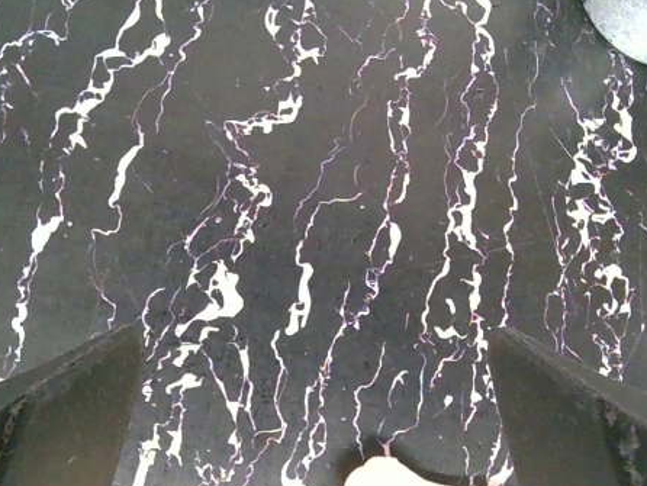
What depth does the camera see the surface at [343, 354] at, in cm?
It's 39 centimeters away.
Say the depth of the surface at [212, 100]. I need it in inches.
Looks like 17 inches.
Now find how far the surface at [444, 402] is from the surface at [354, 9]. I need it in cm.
approx 32 centimeters
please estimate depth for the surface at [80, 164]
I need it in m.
It's 0.39 meters away.
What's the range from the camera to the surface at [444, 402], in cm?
Looks like 40 centimeters.
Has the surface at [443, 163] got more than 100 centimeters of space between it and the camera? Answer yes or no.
no
